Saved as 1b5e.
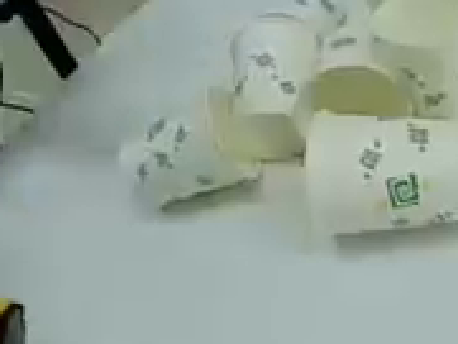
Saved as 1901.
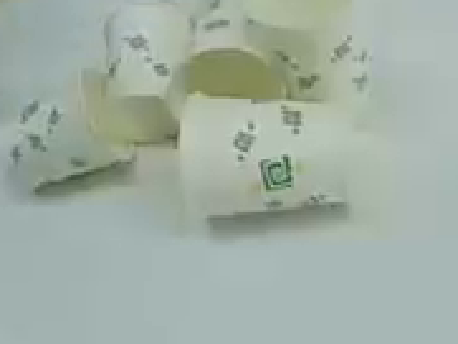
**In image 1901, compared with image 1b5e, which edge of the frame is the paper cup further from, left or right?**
right

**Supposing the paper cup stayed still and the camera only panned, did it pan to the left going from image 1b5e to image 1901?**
no

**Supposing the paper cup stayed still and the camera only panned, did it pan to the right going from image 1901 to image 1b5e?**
no

